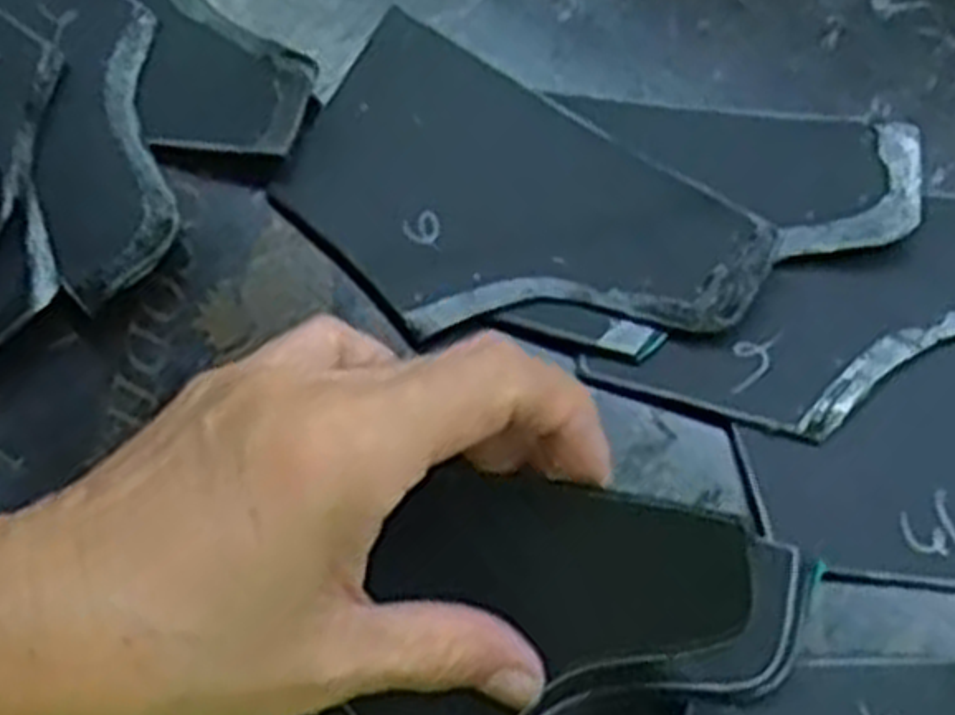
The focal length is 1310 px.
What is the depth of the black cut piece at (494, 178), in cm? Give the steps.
Edges: (334, 89), (739, 324)
Actual span: about 13.4 cm
Apparent span = sqrt((739 - 334)^2 + (324 - 89)^2) = 468 px
Depth = focal length * actual span / apparent span = 1310 * 13.4 / 468 = 37.5 cm
